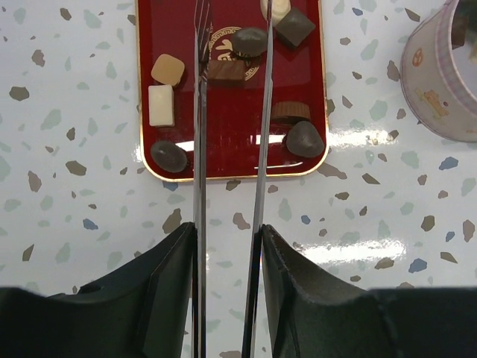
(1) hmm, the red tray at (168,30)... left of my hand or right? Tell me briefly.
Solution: Left for the red tray at (168,30).
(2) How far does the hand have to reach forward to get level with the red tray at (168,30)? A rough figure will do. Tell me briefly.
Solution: Roughly 214 millimetres ahead of the tips.
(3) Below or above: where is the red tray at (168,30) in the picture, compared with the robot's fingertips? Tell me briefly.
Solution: In the picture, the red tray at (168,30) is above the robot's fingertips.
